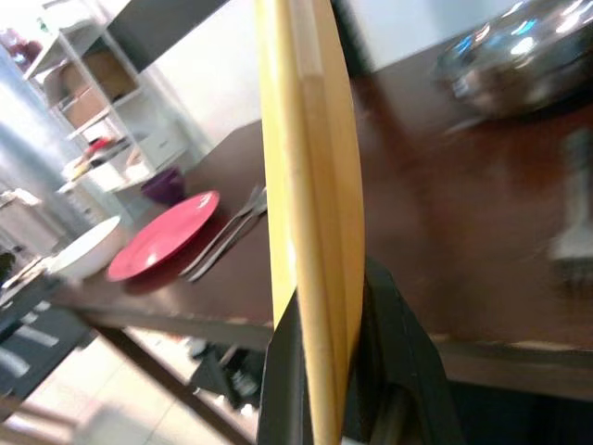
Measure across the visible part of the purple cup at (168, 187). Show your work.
Real span ≈ 7.6 cm
Edge pixels: (150, 198), (183, 179)
Span in the image = √((183 - 150)² + (198 - 179)²) = 38 px
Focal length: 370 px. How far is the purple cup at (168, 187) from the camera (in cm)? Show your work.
Depth = focal length × real span / span in the image = 370 × 7.6 / 38 = 74.0 cm
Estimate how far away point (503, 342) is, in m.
0.186
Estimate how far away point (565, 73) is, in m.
0.288
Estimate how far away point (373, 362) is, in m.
0.067
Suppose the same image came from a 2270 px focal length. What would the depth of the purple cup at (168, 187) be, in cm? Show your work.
Depth = focal length × real span / span in the image = 2270 × 7.6 / 38 = 454.0 cm
